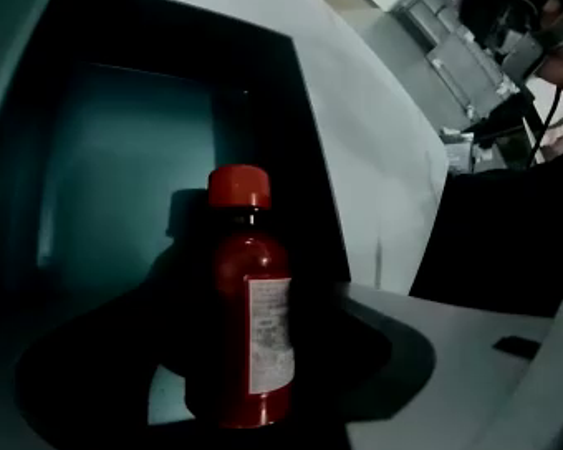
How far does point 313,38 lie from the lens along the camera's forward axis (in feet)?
0.750

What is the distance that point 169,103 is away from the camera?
119 millimetres

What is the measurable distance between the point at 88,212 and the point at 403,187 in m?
0.267

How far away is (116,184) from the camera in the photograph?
0.331 ft

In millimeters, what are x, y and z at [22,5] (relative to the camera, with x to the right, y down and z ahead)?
(-91, -73, 35)

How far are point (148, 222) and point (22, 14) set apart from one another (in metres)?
0.104

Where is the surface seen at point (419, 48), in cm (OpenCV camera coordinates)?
(192.8, -212.9, 262.4)

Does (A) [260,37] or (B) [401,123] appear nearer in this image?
(A) [260,37]

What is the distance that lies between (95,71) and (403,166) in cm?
28.9

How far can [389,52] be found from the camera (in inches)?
83.31

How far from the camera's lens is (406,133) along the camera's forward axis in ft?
0.941

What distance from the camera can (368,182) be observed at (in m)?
0.221

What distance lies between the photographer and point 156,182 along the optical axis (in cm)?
11.2

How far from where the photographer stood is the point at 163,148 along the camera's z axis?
0.115 meters

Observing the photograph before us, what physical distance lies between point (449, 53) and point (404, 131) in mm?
3574

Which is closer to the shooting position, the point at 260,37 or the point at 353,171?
the point at 260,37

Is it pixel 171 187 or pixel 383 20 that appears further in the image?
pixel 383 20

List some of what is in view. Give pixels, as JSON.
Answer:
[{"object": "small red bottle", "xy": [244, 313]}]
